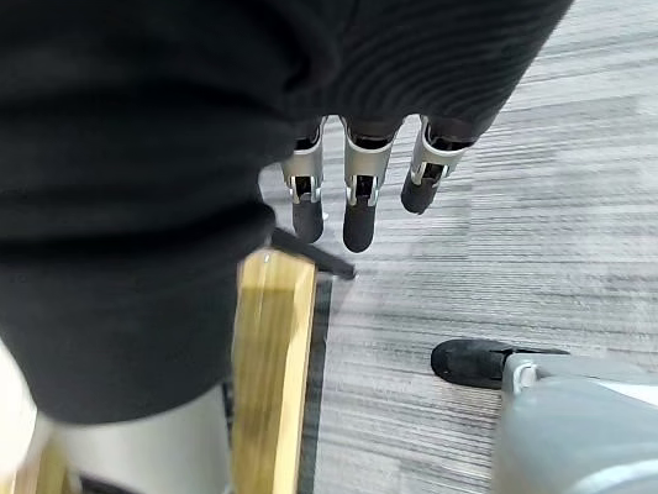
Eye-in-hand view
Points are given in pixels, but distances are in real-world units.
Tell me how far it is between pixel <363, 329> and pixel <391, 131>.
489 millimeters.

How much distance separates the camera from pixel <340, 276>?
586 millimeters.

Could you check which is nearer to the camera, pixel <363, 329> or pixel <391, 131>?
Pixel <391, 131>.

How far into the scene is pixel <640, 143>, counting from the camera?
480 millimeters.

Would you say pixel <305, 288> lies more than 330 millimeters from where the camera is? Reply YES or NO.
YES.

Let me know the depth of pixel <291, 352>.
519 millimeters.

